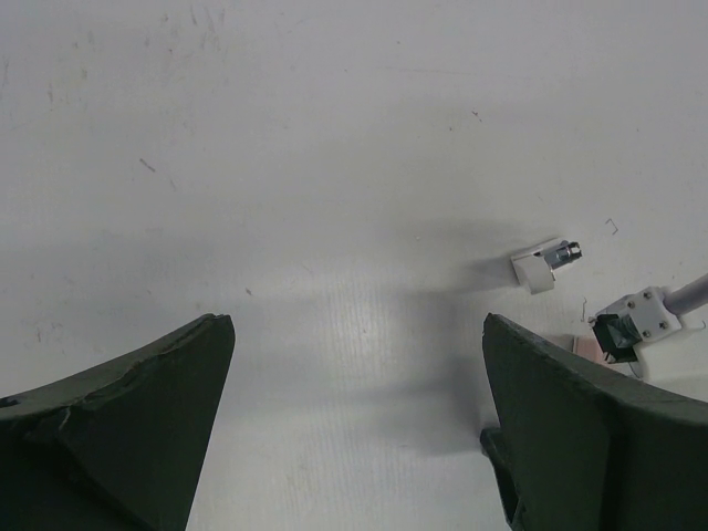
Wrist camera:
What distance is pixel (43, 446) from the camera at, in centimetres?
It's about 6.3 cm away.

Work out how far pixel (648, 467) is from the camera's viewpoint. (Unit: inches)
I'd say 2.5 in.

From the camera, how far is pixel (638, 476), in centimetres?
Maybe 6.5 cm.

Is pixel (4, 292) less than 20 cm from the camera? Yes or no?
no

